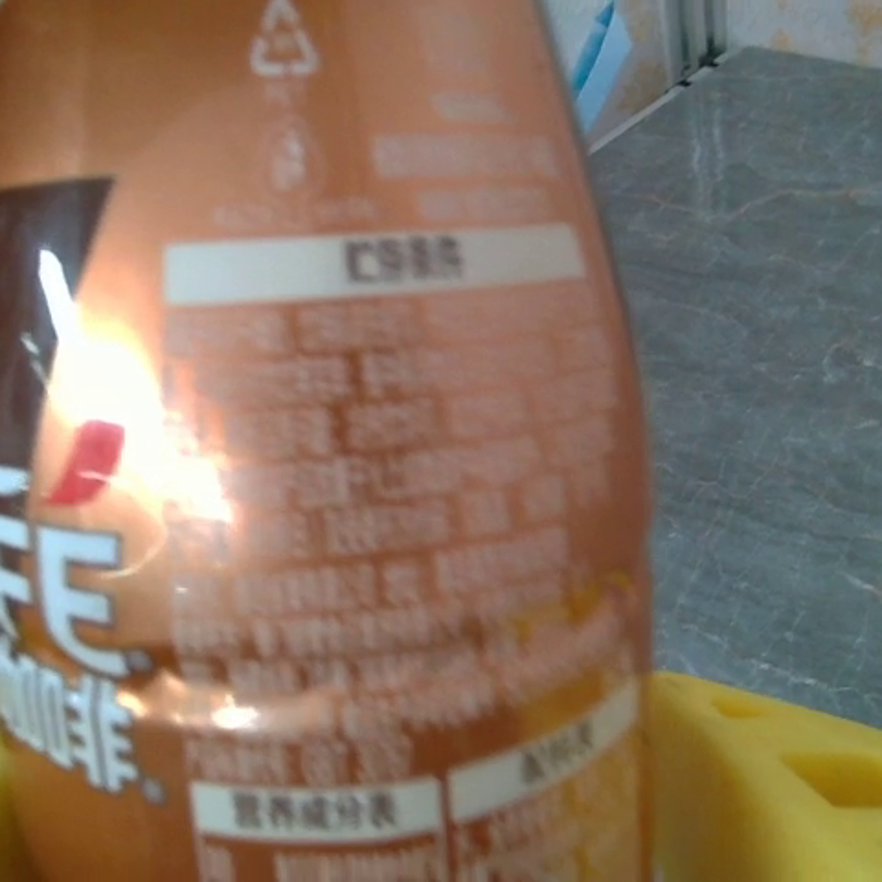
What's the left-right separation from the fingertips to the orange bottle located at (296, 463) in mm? 6 millimetres to the left or so.
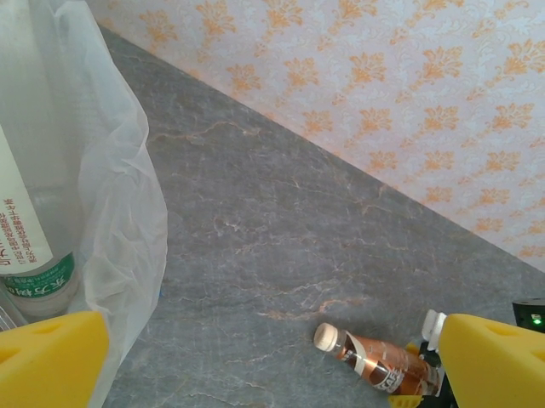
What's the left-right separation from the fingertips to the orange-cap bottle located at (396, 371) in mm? 154 millimetres to the right or so.
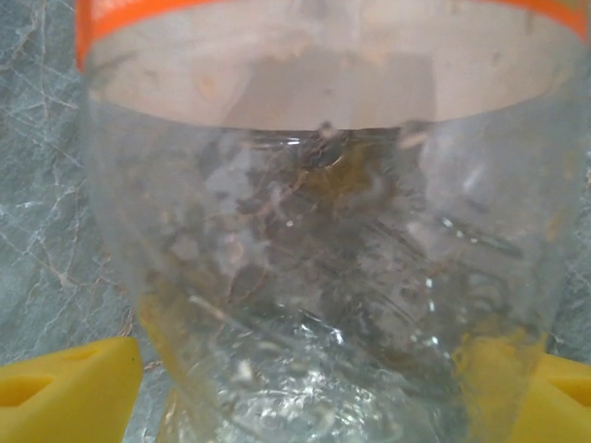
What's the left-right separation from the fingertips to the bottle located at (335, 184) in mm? 9 millimetres to the right or so.
